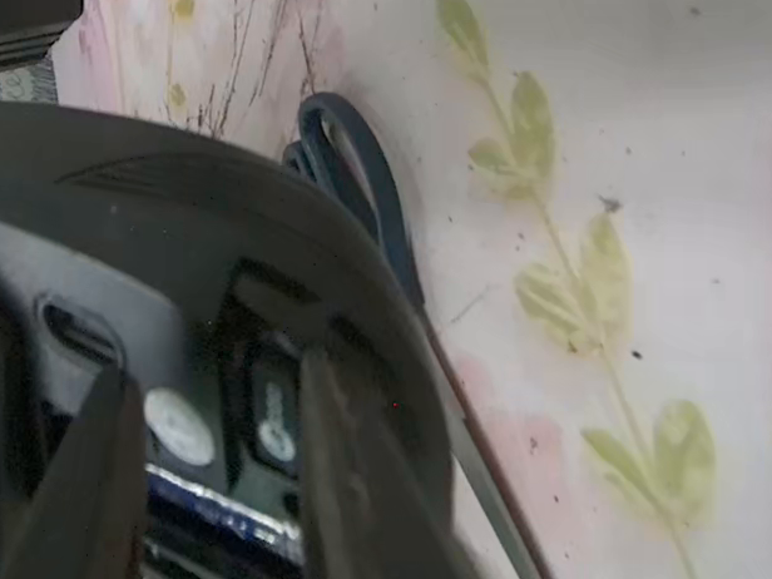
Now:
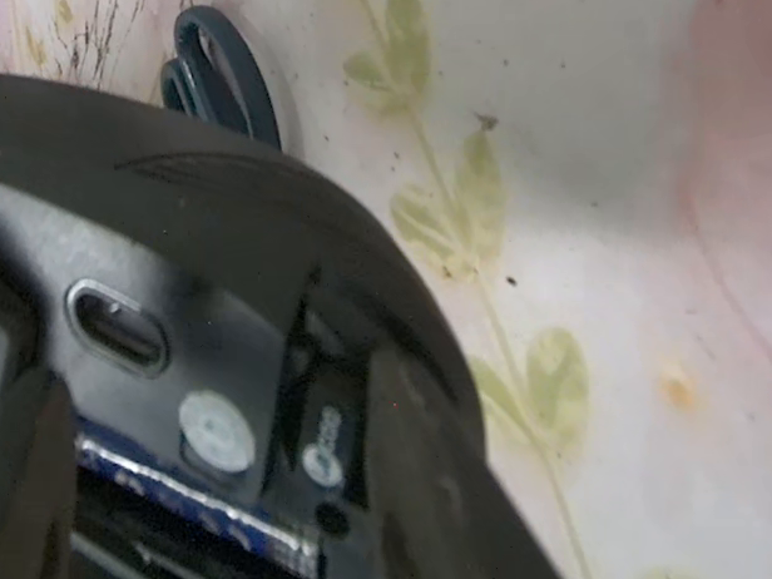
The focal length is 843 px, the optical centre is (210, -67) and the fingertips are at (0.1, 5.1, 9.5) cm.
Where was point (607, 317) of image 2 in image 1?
[731, 388]
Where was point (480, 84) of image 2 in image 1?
[604, 170]
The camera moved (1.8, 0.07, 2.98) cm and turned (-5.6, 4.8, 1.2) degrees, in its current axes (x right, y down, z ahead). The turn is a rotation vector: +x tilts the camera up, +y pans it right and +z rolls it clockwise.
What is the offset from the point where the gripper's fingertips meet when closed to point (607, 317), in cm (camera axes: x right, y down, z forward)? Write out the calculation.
Match in image 1: (731, 388)
Lens distortion: small, but non-square pixels can throw off triangulation
Depth by eye ≈ 14.6 cm
Right of the camera ≈ 6.9 cm
Down from the camera ≈ 6.2 cm
From the fingertips = (right, down, depth) − fingertips = (6.9, 6.2, 14.6) − (0.1, 5.1, 9.5) = (6.8, 1.1, 5.1) cm
Is that point where the fingertips would close? no
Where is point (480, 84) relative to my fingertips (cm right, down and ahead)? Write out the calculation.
Match in image 1: (604, 170)
Lens distortion: small
Without the rotation = (604, 170) rotated by (5.6, -4.8, -1.2) degrees = (517, 70)
Disparity in x = 517 − 480 = 37 px
Pixels from centre = 517 − 210 = 307 px
Depth = (focal length × move right − pixels from centre × move ahead) ÷ disparity = (843 × 1.8 − 307 × 2.98) ÷ 37 = (1517.4 − 914.86) ÷ 37 = 602.54 ÷ 37 = 16.3 cm
Right of the camera = (x − centre x) × depth ÷ focal length = (480 − 210) × 16.3 ÷ 843 = 5.2 cm
Down from the camera = (y − centre y) × depth ÷ focal length = (84 − (-67)) × 16.3 ÷ 843 = 2.9 cm
From the fingertips = (right, down, depth) − fingertips = (5.2, 2.9, 16.3) − (0.1, 5.1, 9.5) = (5.1, -2.2, 6.8) cm
Is that point where the fingertips would close? no
